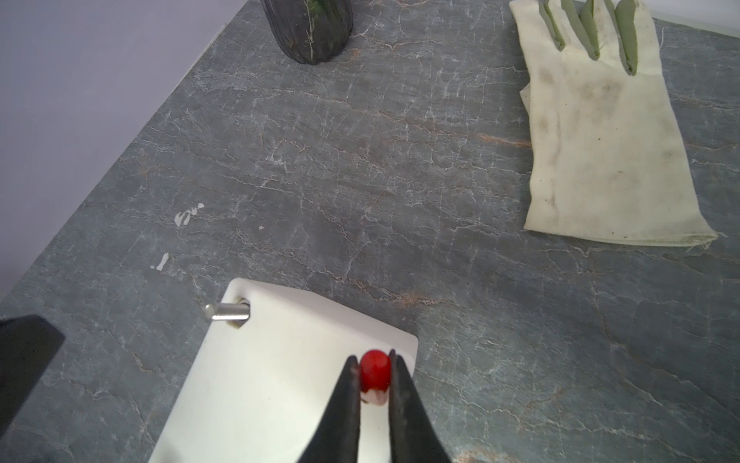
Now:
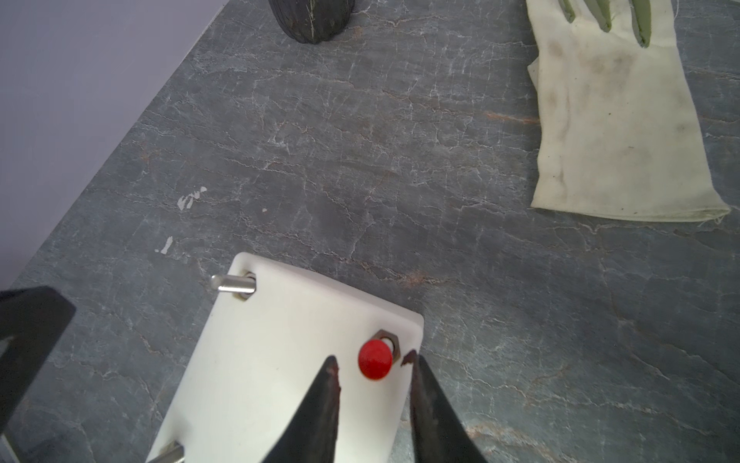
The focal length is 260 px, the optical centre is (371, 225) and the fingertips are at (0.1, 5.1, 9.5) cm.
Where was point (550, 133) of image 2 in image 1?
[542, 157]
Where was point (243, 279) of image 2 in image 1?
[237, 306]
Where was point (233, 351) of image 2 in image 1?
[226, 380]
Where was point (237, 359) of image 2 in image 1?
[229, 388]
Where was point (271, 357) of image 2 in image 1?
[264, 385]
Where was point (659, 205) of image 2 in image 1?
[648, 229]
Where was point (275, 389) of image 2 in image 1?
[268, 418]
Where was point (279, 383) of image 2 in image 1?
[272, 413]
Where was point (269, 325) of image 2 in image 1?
[263, 353]
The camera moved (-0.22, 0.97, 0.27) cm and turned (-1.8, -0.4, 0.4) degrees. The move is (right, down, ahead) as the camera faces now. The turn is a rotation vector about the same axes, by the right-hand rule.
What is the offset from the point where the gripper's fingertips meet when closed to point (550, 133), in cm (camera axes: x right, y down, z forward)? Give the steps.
In image 1: (542, 157)
Lens distortion: small, but non-square pixels can throw off triangulation
Depth by eye ≈ 21.9 cm
Right of the camera ≈ 15.1 cm
Down from the camera ≈ -7.2 cm
From the fingertips = (right, down, depth) − fingertips = (15.1, -7.2, 21.9) − (0.1, 5.1, 9.5) = (15.0, -12.3, 12.4) cm
Is that point where the fingertips would close? no
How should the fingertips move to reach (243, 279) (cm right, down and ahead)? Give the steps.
In image 1: (237, 306)
Lens distortion: small, but non-square pixels can throw off triangulation
Depth by eye ≈ 13.4 cm
Right of the camera ≈ -6.6 cm
Down from the camera ≈ 2.6 cm
From the fingertips = (right, down, depth) − fingertips = (-6.6, 2.6, 13.4) − (0.1, 5.1, 9.5) = (-6.7, -2.5, 3.9) cm
Is that point where the fingertips would close? no
